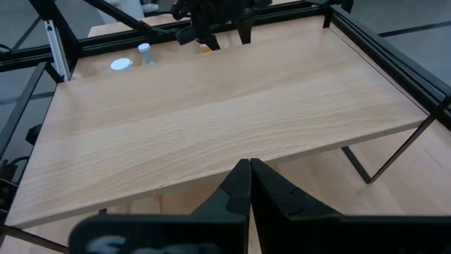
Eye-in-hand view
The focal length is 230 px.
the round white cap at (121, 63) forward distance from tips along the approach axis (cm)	35.7
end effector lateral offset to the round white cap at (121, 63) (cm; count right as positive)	-21.3
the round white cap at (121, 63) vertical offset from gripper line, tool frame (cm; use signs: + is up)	1.7
